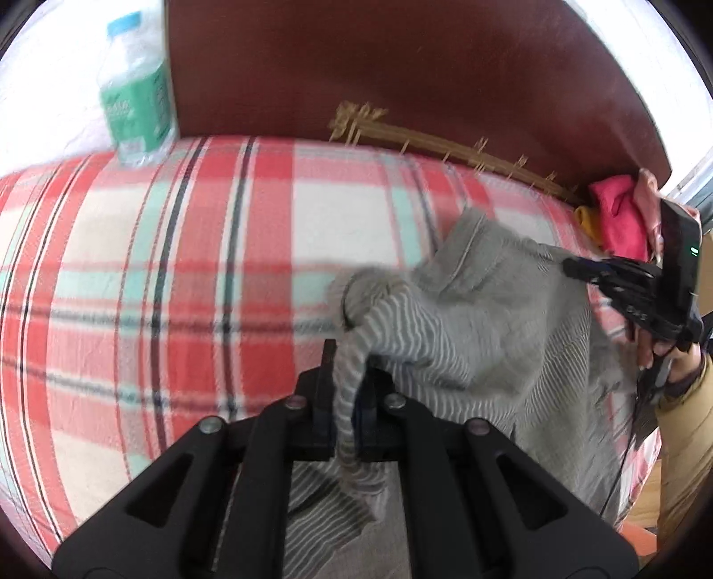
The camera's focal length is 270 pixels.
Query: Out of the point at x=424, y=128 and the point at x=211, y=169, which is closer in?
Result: the point at x=211, y=169
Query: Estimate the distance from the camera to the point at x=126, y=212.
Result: 16.5 centimetres
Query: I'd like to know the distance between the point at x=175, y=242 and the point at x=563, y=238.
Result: 43.3 centimetres
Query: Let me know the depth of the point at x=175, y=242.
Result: 16.7 centimetres
